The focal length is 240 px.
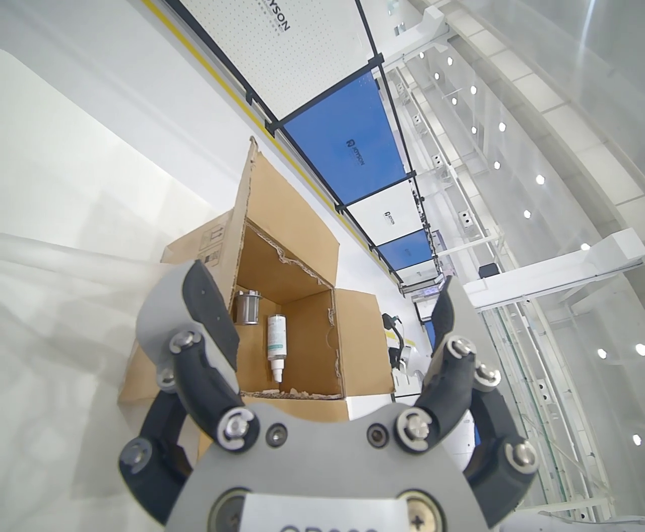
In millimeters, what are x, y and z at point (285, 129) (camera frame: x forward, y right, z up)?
(2179, -374, 1258)

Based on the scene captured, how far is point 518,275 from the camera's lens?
473.2 centimetres

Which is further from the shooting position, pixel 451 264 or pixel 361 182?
pixel 451 264

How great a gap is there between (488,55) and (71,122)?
6643mm

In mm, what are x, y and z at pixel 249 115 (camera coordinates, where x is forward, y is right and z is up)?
(1894, -621, 1216)

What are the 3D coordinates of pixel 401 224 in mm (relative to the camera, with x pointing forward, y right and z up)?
(3487, 1091, 610)

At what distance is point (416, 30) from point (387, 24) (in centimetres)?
65.1

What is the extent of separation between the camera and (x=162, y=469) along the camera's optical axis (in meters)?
0.062

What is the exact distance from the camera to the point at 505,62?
13.846ft

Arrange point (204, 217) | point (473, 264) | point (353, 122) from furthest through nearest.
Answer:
point (473, 264)
point (353, 122)
point (204, 217)

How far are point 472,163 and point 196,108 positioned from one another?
6.695 metres

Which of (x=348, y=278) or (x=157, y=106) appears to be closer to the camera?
(x=157, y=106)

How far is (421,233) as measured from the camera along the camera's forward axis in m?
3.696

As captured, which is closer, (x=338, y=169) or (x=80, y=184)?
(x=80, y=184)

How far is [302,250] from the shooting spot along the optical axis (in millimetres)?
470

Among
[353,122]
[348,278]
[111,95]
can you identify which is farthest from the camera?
[348,278]

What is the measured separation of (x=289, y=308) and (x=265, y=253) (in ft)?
0.721

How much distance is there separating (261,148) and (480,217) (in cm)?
578.3

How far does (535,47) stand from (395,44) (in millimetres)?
2588

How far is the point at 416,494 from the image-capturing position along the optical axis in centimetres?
4.8

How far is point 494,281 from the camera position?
16.281 feet

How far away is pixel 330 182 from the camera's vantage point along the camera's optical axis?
2.750 metres

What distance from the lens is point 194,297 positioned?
9.1 cm
